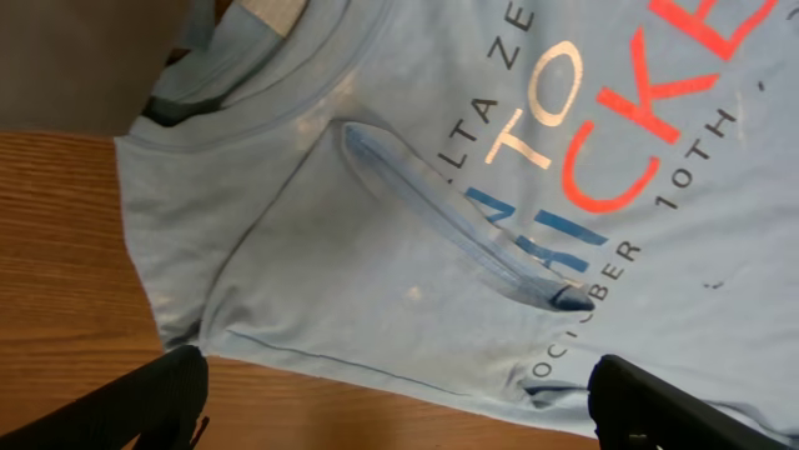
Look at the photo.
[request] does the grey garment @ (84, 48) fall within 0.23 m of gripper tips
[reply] yes
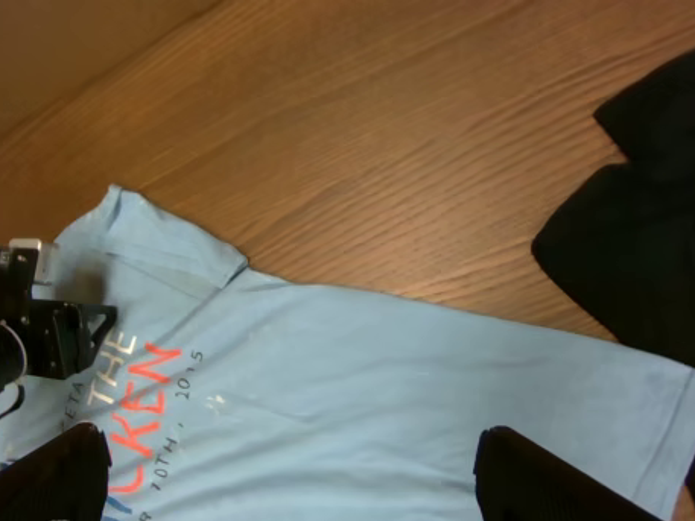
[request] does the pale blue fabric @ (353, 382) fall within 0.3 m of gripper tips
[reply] no
